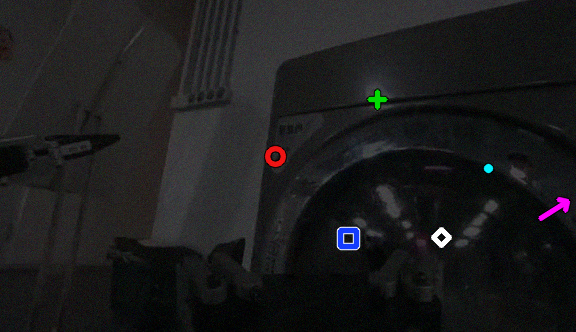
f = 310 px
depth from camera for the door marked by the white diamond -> 19.3 inches
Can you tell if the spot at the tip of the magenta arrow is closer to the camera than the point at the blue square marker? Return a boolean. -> true
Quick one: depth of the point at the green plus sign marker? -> 23.0 inches
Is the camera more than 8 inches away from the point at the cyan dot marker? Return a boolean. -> true
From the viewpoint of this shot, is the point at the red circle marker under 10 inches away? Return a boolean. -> false
